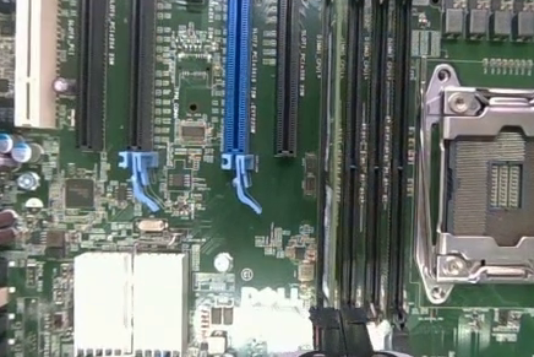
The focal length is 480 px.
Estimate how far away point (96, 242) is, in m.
0.205
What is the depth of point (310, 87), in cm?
20.7
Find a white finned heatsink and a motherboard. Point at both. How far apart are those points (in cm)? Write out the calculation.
White finned heatsink: pixel (129, 297), depth ≈ 19.8 cm
Motherboard: pixel (409, 97), depth ≈ 20.8 cm
Offset in the image plane ≈ 14.4 cm
Depth offset = 20.8 - 19.8 = 1.0 cm
Total distance = √(offset in the image plane² + depth offset²) = √(14.4² + 1.0²) = 14.4 cm
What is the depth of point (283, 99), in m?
0.205
